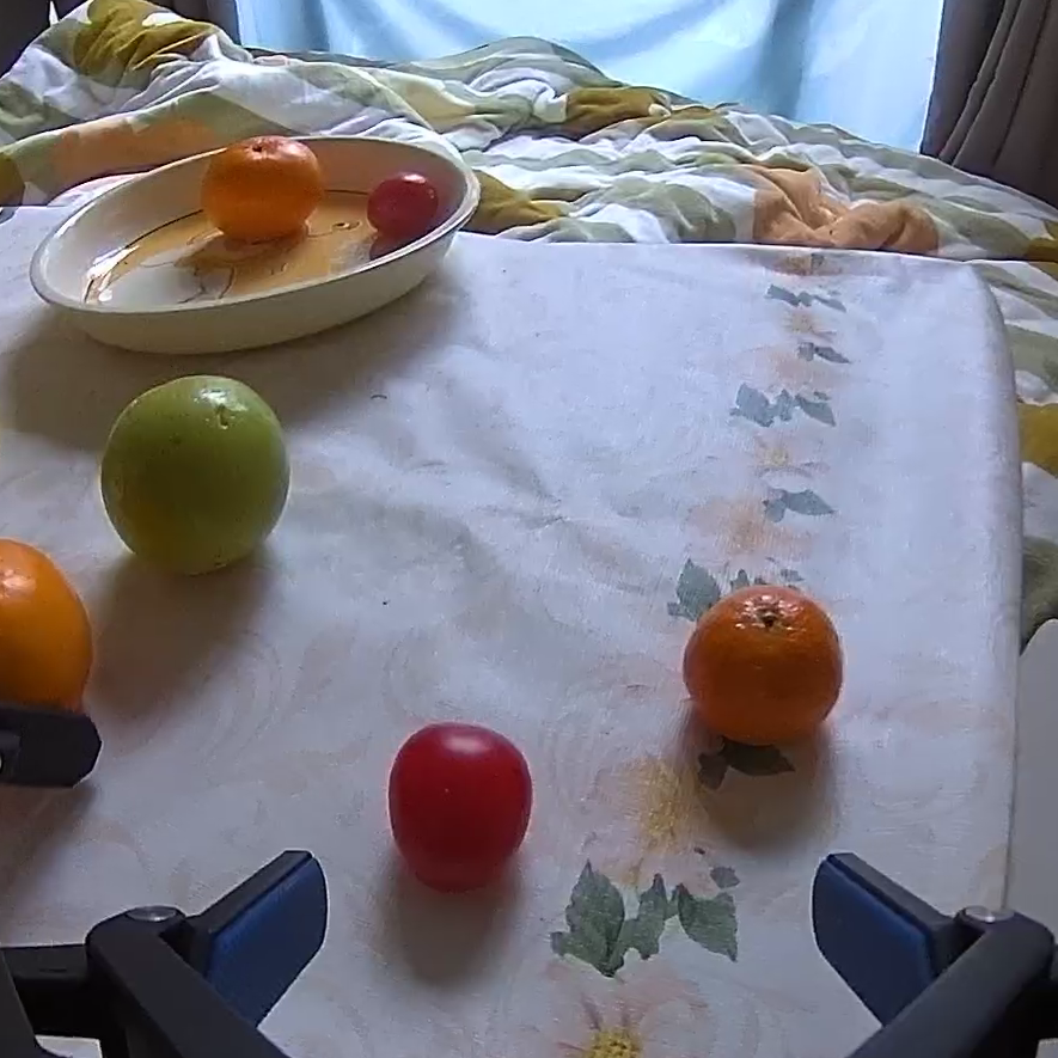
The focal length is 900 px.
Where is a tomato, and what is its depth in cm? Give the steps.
Position in the image: (459, 805)
Opposite edges: (460, 723), (460, 893)
Size in pixels = 893 - 723 = 170 px
Real size ≈ 3.4 cm
Depth = focal length · real size / size in pixels = 900 · 3.4 / 170 = 18.0 cm
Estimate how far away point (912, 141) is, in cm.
126.6
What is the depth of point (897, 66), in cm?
117.6
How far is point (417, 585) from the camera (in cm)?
23.4
